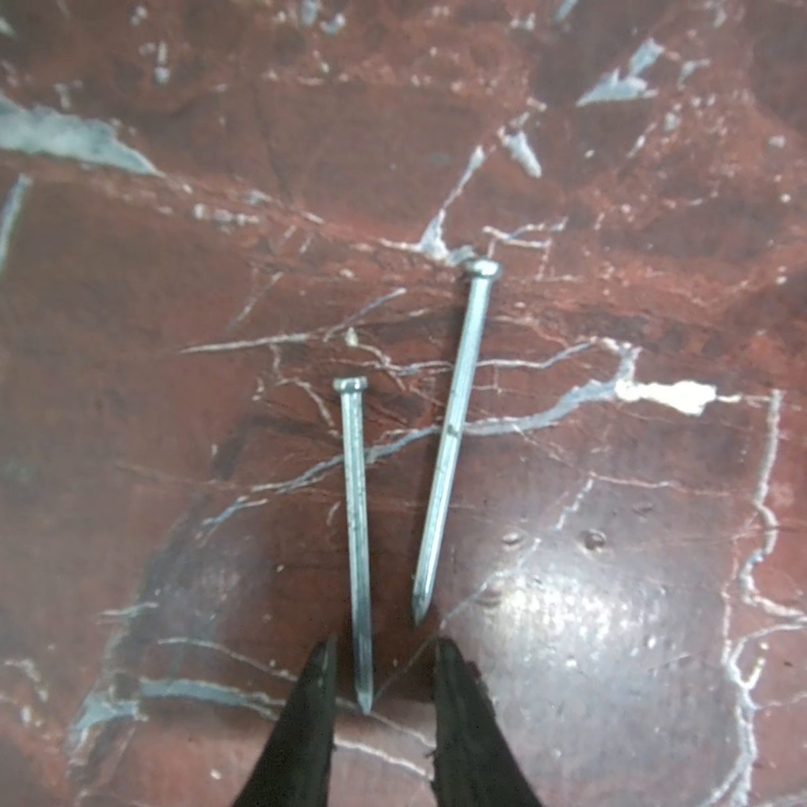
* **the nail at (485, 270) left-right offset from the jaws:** right by 1.8 centimeters
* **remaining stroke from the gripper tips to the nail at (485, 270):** 2.0 centimeters
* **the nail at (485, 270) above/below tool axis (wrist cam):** up by 7.1 centimeters
